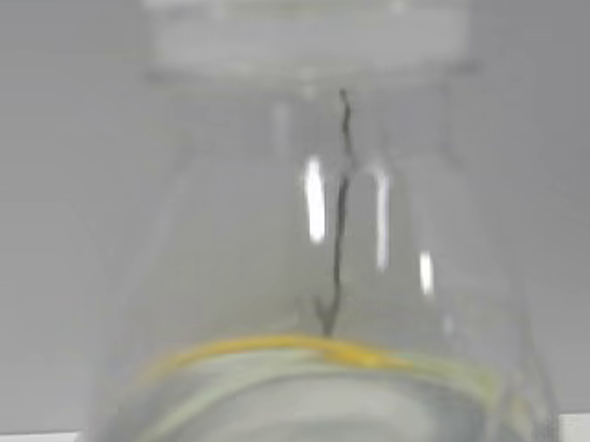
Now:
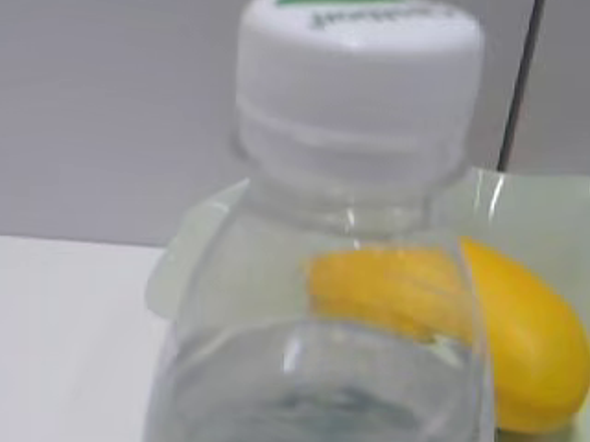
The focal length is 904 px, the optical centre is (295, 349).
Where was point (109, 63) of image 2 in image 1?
out of view
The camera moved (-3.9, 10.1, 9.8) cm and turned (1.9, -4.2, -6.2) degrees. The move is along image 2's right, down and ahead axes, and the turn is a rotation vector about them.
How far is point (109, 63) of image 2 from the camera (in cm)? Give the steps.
In image 1: out of view, so can't triangulate
Depth by eye ≈ 36.3 cm
